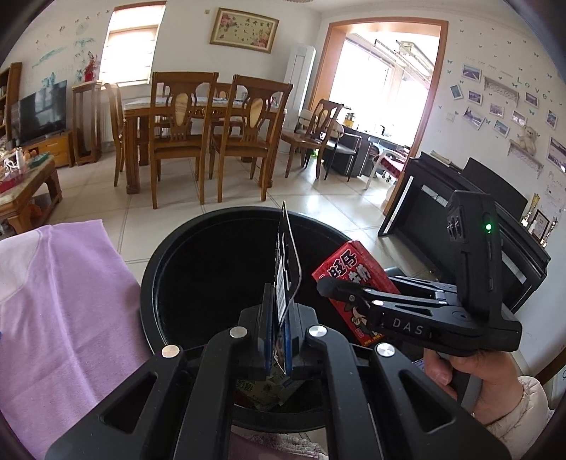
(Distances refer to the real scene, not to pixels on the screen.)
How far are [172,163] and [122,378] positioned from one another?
2557 mm

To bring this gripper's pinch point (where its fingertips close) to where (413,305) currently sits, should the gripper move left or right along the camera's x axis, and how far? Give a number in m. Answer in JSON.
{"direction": "right", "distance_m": 0.087}

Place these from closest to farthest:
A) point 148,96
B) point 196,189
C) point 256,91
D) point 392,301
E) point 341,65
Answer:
1. point 392,301
2. point 256,91
3. point 196,189
4. point 148,96
5. point 341,65

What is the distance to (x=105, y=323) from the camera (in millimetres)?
130

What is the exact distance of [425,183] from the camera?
1378 millimetres

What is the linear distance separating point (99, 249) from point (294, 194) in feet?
6.789

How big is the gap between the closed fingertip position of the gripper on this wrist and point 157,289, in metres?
0.118

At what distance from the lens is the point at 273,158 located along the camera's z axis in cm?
196.0

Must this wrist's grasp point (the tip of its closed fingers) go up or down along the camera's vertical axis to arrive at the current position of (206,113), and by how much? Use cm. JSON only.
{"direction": "up", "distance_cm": 86.7}

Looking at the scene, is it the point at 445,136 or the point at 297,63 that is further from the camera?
the point at 297,63

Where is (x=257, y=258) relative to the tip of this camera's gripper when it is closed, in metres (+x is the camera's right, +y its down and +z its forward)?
(-0.031, -0.001, 0.206)

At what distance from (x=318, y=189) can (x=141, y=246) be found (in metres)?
1.940

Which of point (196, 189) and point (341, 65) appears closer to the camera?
point (196, 189)

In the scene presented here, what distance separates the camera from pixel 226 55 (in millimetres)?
2352

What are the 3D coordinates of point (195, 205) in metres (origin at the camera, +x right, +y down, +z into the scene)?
(-0.653, -0.251, 1.640)

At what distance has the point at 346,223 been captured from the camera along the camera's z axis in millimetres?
1975

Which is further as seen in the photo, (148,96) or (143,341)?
(148,96)

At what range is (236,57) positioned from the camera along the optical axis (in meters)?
2.417

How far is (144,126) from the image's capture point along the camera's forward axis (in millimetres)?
1581

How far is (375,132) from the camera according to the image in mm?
3274

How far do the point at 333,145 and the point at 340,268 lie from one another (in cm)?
271.8

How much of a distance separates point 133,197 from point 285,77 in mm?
2772

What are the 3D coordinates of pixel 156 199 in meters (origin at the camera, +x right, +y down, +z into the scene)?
(-0.932, -0.286, 1.476)

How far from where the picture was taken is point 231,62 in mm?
2444

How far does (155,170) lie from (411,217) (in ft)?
7.384

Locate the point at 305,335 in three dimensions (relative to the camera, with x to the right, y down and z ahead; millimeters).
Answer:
(11, 39, 79)

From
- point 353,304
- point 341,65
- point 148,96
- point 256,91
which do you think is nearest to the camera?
point 353,304
